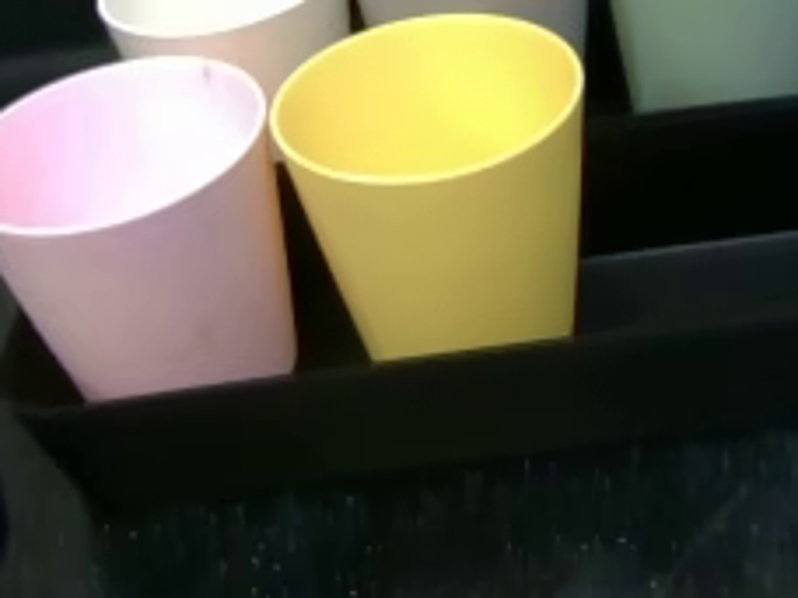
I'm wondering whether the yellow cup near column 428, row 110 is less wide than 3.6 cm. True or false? False
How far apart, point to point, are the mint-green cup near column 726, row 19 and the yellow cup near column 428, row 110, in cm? 8.9
